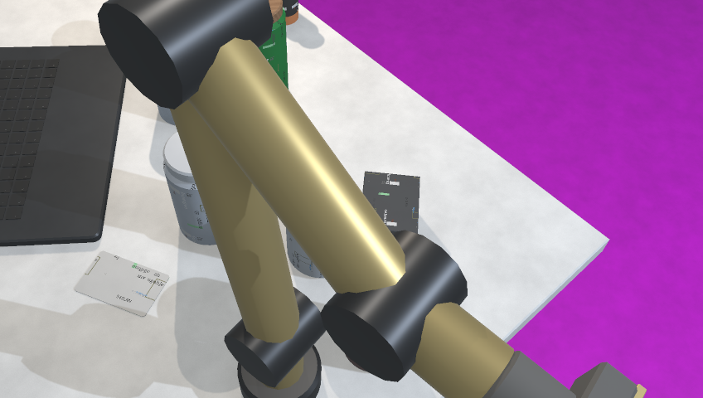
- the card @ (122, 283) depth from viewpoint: 73.6cm
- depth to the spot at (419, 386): 68.3cm
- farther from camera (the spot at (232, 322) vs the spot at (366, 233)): the spot at (232, 322)
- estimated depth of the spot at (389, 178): 76.3cm
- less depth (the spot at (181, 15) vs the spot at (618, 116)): the spot at (181, 15)
